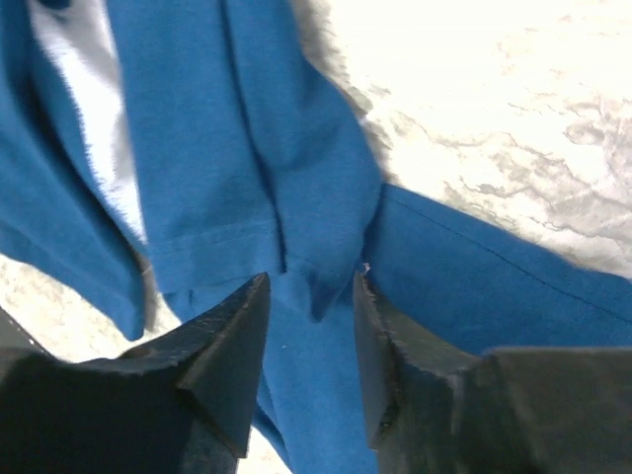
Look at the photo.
Q1. Please tell me the depth of point (174, 136) as seen from the camera.
A1. 6.1 in.

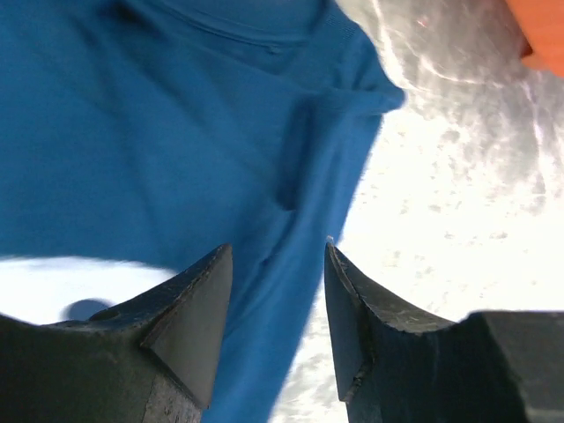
Q2. Please tell me the depth of point (137, 190) as seen from the camera.
A2. 7.5 in.

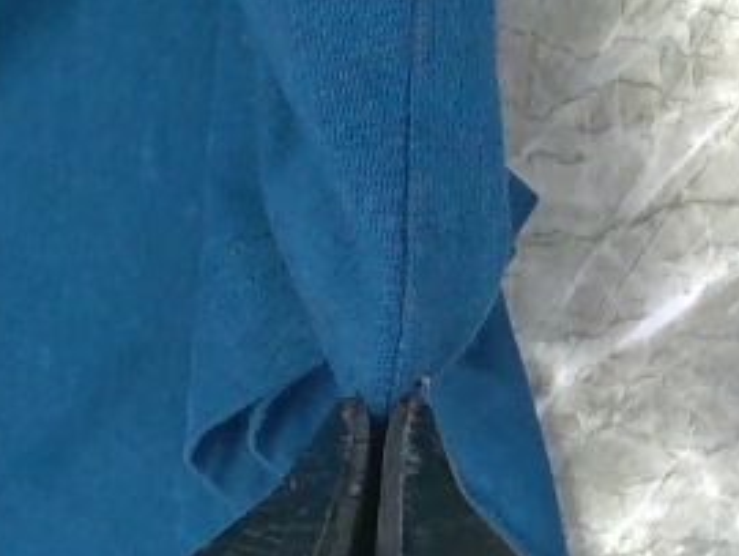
Q3. Please tell me the depth of point (108, 58) as seen from the camera.
A3. 8.0 in.

